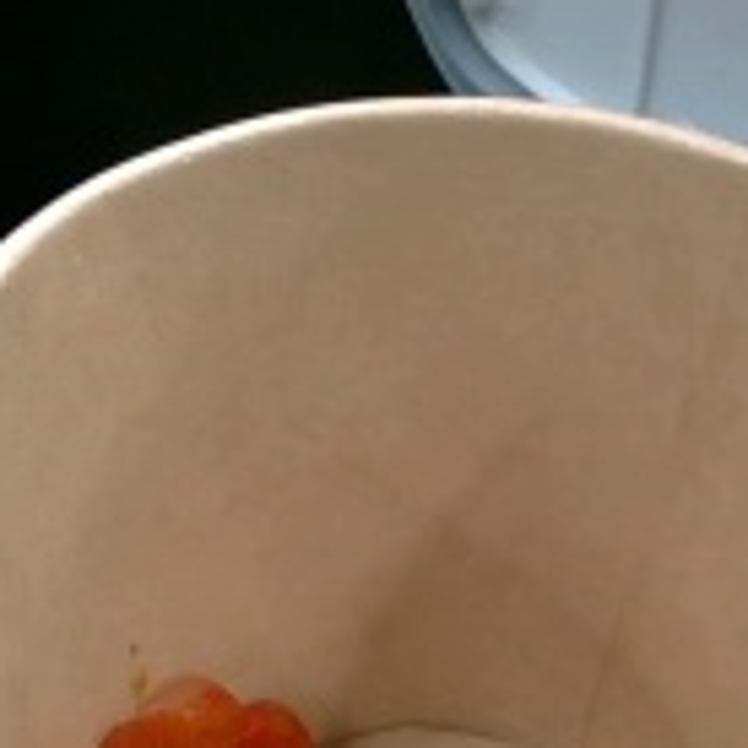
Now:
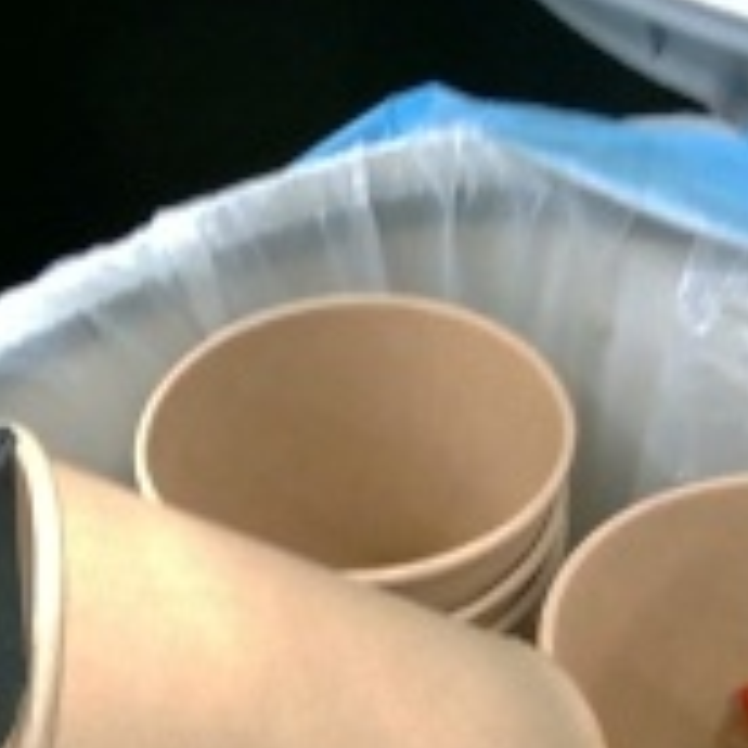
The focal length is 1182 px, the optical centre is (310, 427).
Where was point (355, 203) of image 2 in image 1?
hidden
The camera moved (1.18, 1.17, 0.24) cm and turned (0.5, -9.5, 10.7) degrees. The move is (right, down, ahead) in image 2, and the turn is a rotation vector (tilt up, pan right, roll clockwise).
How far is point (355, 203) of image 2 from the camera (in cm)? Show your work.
Same point in image 1: hidden, so can't triangulate
Depth by eye ≈ 23.5 cm
